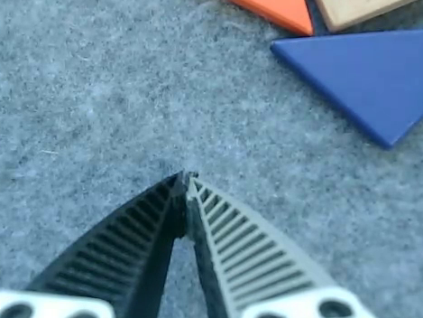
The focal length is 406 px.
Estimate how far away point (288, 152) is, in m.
0.132
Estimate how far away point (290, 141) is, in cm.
13.2
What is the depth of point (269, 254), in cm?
8.9
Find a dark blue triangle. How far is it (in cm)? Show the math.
Position in the image: (392, 80)
Opposite edges: (380, 32), (388, 147)
Size in pixels = sqrt((388 - 380)^2 + (147 - 32)^2) = 115 px
Physical size ≈ 3.4 cm
Distance from the camera = focal length * physical size / size in pixels = 406 * 3.4 / 115 = 12.0 cm
